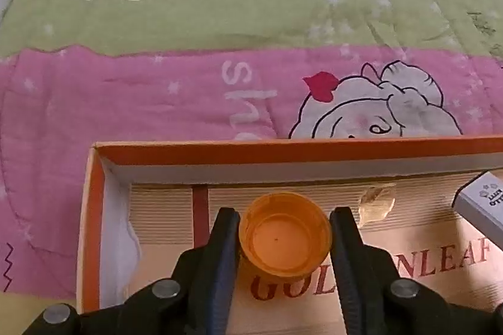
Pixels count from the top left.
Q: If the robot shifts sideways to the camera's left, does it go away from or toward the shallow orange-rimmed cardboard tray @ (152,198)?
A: toward
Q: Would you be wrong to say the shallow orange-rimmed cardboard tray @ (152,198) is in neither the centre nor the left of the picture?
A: yes
